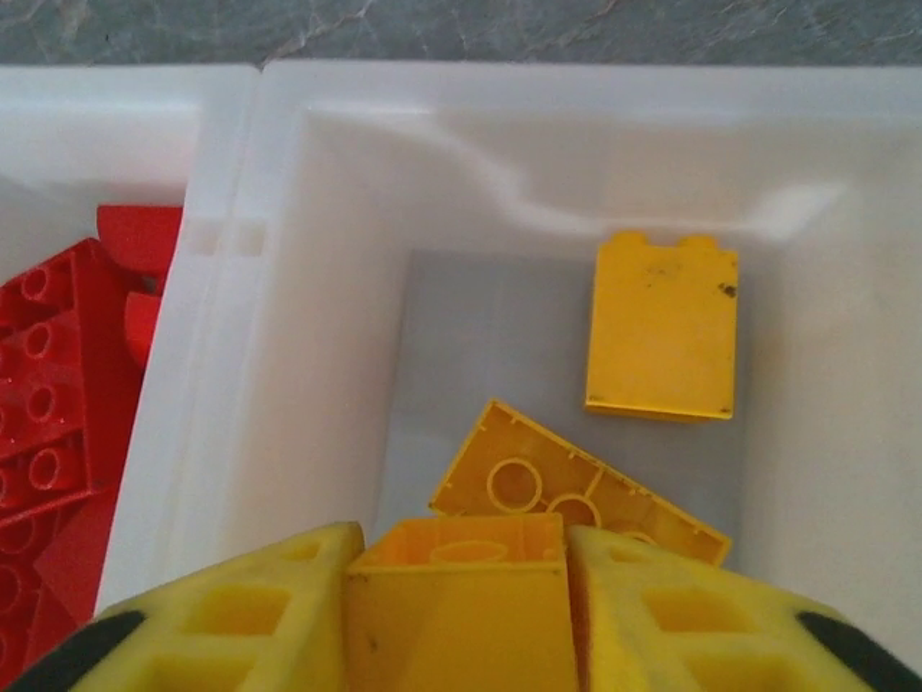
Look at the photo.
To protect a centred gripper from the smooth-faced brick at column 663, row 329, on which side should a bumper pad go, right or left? Right
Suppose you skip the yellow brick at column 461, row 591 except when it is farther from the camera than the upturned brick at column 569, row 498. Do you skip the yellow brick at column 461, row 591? Yes
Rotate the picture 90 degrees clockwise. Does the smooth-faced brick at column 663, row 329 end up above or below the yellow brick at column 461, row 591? Below
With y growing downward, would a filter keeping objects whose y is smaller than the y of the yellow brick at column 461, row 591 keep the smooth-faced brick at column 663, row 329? Yes
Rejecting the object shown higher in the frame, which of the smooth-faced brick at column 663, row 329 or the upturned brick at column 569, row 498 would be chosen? The upturned brick
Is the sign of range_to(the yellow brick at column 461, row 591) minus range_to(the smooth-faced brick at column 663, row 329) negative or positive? Negative
